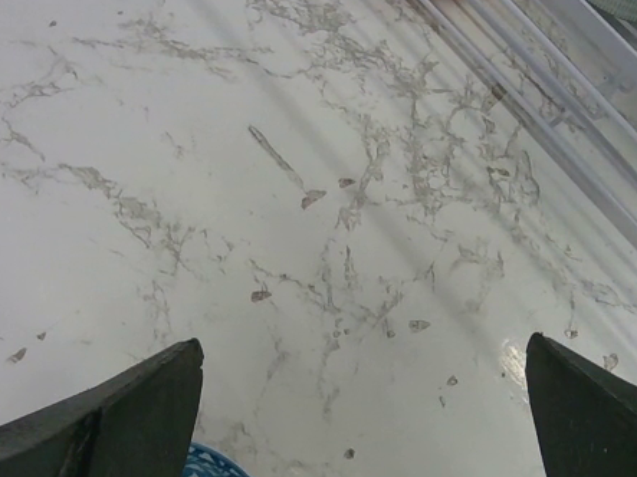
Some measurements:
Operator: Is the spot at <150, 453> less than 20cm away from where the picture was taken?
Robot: Yes.
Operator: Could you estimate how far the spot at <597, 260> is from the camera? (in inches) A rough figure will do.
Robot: 12in.
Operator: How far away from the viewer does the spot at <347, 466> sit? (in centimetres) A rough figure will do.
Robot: 27cm.
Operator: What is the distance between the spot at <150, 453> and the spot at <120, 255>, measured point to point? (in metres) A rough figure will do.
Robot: 0.21m.
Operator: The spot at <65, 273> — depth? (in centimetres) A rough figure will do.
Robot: 31cm.
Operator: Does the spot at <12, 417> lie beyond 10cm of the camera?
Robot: Yes.
